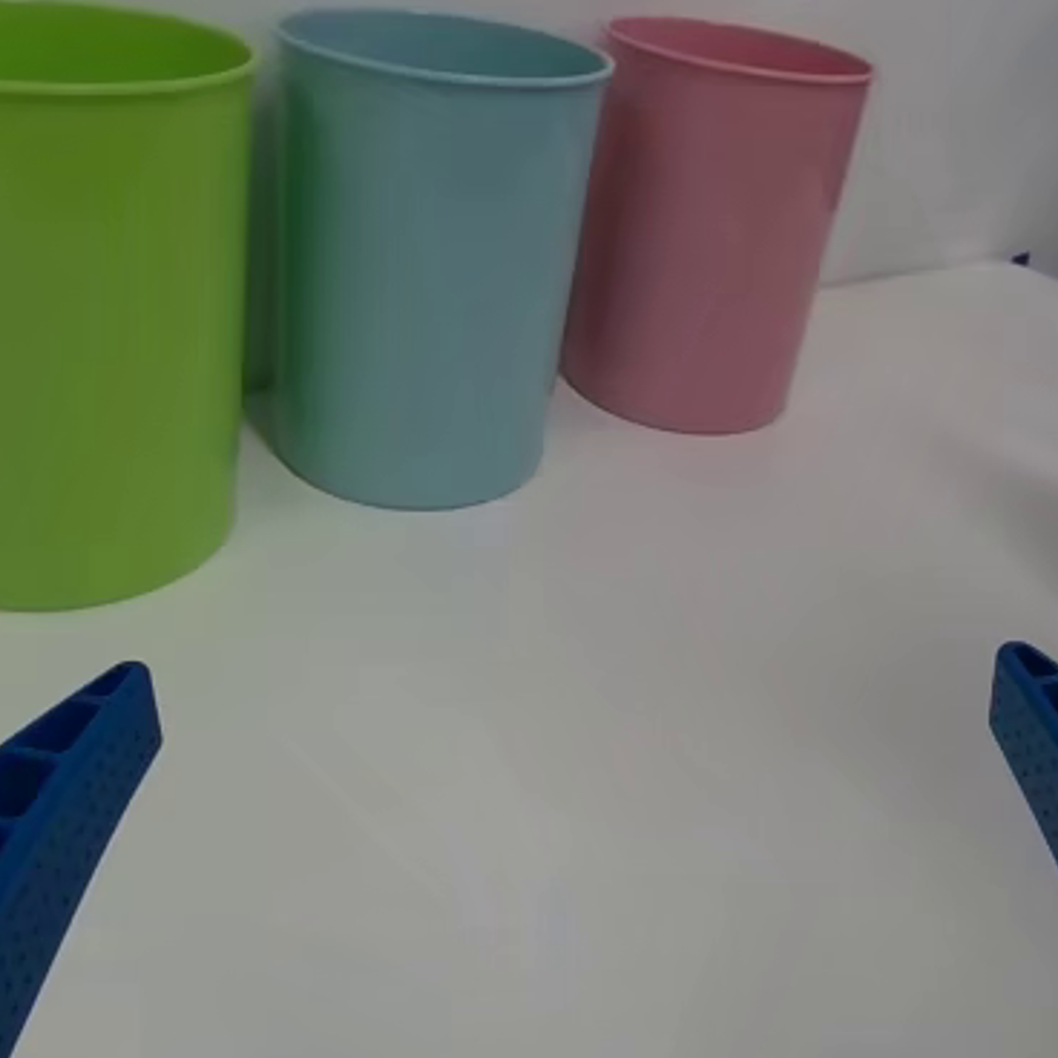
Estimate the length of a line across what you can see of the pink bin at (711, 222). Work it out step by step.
Real size ~ 25.0 cm
Edges: (675, 429), (743, 26)
Size in the image = sqrt((743 - 675)**2 + (429 - 26)**2) = 409 px
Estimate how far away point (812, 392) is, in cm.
74.6
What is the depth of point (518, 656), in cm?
46.9
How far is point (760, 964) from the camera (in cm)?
35.7
